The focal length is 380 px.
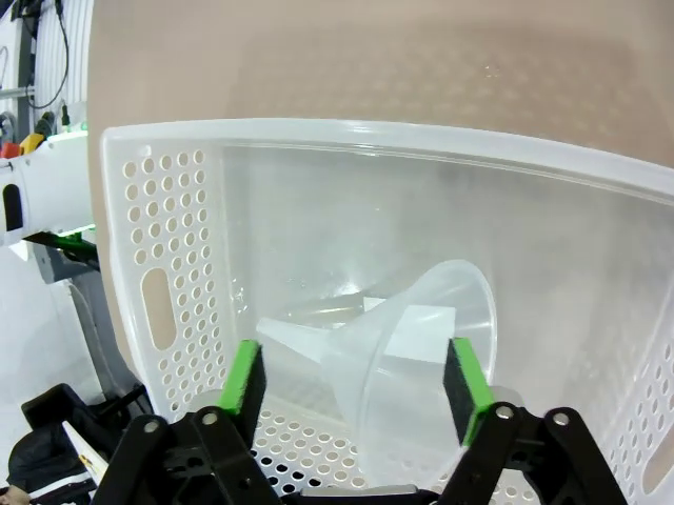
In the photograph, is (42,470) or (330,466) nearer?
(330,466)

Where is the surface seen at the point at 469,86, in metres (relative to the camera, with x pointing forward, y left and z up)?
(0.150, -0.057, 0.077)

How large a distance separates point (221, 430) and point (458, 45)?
0.566ft

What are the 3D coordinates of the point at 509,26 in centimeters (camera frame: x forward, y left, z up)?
(13.3, -7.4, 10.2)

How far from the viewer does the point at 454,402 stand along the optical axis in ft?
0.41

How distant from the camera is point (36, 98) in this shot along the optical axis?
0.55m

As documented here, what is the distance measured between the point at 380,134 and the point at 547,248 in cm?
10.4

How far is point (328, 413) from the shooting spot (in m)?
0.25

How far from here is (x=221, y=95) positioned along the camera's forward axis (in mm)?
207

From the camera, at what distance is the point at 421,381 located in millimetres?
207

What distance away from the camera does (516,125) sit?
147 millimetres

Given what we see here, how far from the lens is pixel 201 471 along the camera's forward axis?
0.09 metres

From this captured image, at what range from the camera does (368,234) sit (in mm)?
194

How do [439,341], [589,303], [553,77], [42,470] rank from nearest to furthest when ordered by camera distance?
[553,77]
[589,303]
[439,341]
[42,470]

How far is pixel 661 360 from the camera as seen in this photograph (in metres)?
0.14

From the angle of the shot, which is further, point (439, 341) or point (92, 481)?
point (92, 481)

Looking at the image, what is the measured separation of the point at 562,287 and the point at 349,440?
167 millimetres

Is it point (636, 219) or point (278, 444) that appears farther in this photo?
point (278, 444)

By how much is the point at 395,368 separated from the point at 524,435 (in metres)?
0.12

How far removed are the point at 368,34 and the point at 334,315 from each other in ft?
0.50

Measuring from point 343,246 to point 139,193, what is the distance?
11.1cm

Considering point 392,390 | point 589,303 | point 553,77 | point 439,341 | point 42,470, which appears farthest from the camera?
point 42,470

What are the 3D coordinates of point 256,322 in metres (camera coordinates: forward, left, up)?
(0.249, 0.056, -0.041)
